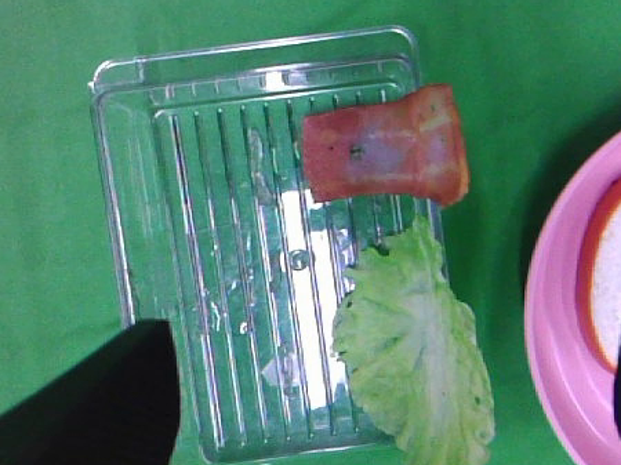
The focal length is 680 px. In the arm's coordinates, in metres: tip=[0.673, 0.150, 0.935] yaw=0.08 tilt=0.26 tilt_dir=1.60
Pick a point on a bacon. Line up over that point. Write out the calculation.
Bacon: at (399, 146)
Spot straight below the gripper: (379, 209)
Offset right in the image: about 0.008 m
Offset up in the image: about 0.030 m
Image right, in the arm's axes = (cos(yaw), sin(yaw)) = (cos(0.08), sin(0.08)) = (0.997, 0.080)
Image up, in the arm's axes = (-sin(yaw), cos(yaw)) = (-0.080, 0.997)
Move = offset right * image right + offset up * image up = 0.008 * (0.997, 0.080) + 0.030 * (-0.080, 0.997) = (0.006, 0.031) m
New position = tip + move = (0.673, 0.150) + (0.006, 0.031) = (0.679, 0.181) m
Length of the move = sqrt(0.006^2 + 0.031^2) = 0.032 m
Lined up already (within 0.02 m)? 0.032 >= 0.02, so no
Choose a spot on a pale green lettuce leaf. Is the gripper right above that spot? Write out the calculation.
Pale green lettuce leaf: at (405, 340)
Spot straight below the gripper: (379, 209)
Offset right in the image: about 0.012 m
Offset up in the image: about -0.058 m
Image right, in the arm's axes = (cos(yaw), sin(yaw)) = (cos(0.08), sin(0.08)) = (0.997, 0.080)
Image up, in the arm's axes = (-sin(yaw), cos(yaw)) = (-0.080, 0.997)
Move = offset right * image right + offset up * image up = 0.012 * (0.997, 0.080) + (-0.058) * (-0.080, 0.997) = (0.017, -0.057) m
New position = tip + move = (0.673, 0.150) + (0.017, -0.057) = (0.690, 0.093) m
Length of the move = sqrt(0.017^2 + (-0.057)^2) = 0.059 m
Lined up (within 0.02 m)? 0.059 >= 0.02, so no
